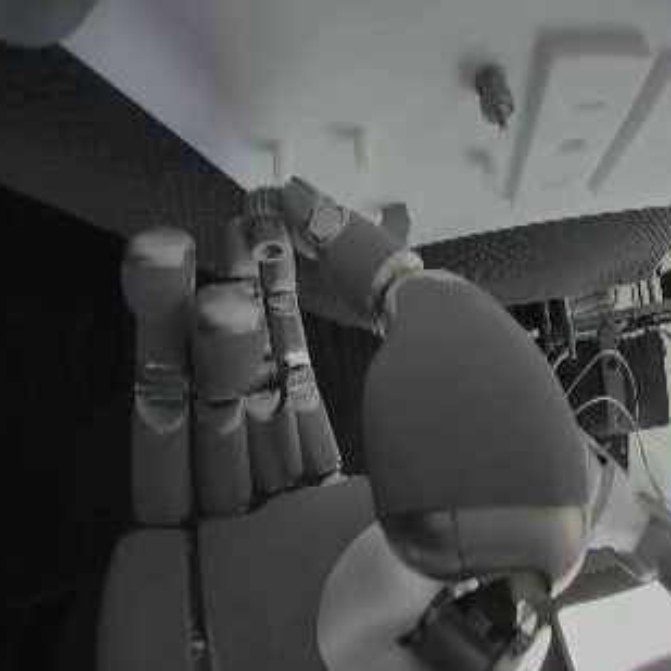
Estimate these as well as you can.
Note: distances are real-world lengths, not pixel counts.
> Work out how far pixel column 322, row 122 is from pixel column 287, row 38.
4.3 centimeters
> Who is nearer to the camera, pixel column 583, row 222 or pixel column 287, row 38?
pixel column 287, row 38
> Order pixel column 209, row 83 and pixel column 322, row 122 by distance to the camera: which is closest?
pixel column 209, row 83
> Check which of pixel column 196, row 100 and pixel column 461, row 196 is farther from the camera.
pixel column 461, row 196
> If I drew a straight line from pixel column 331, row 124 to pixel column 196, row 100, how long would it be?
6.2 centimeters
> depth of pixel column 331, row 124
12.3 centimeters
